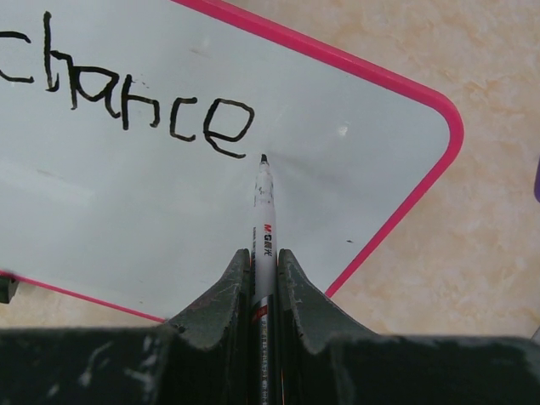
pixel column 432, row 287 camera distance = 40.0 cm
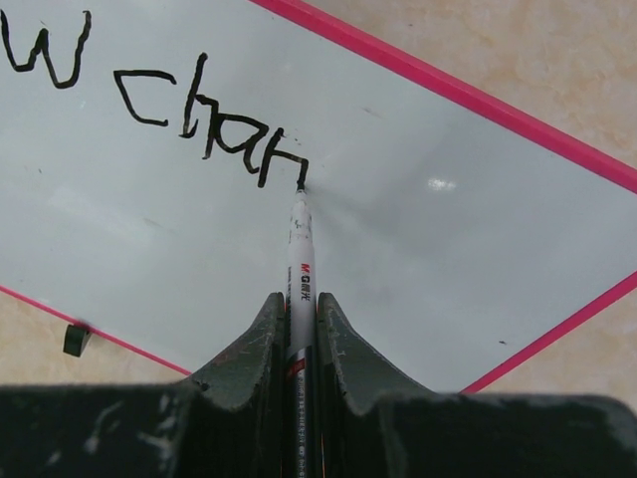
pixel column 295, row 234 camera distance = 15.6 cm
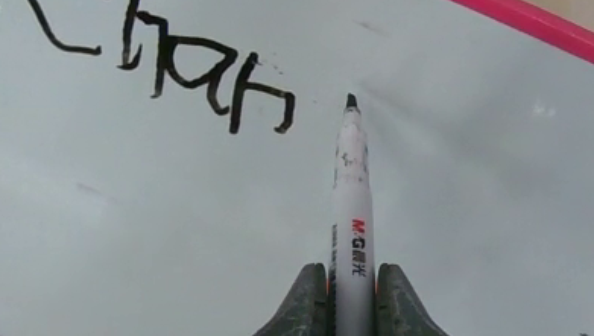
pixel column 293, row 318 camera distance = 10.2 cm
